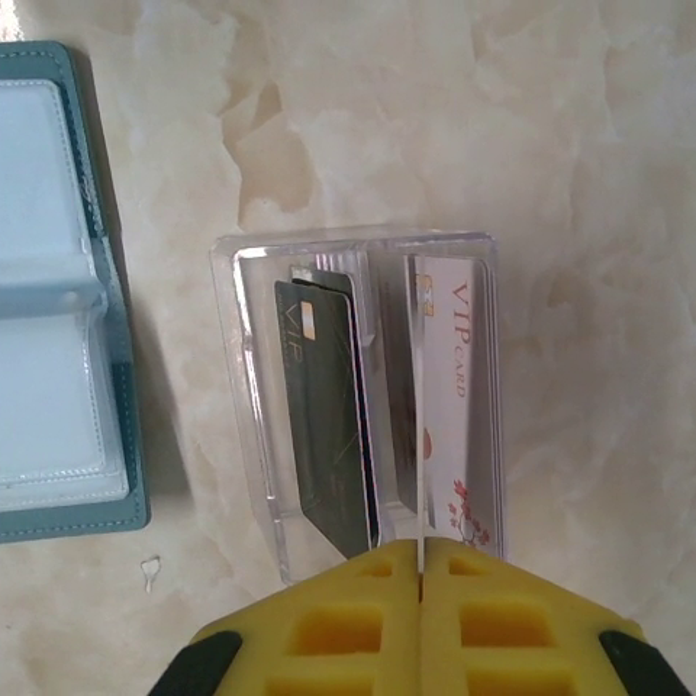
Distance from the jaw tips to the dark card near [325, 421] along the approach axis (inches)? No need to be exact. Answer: Estimated 3 inches.
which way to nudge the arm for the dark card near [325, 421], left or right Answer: Left, that's it.
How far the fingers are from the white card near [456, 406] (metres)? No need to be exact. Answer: About 0.06 metres straight-line.
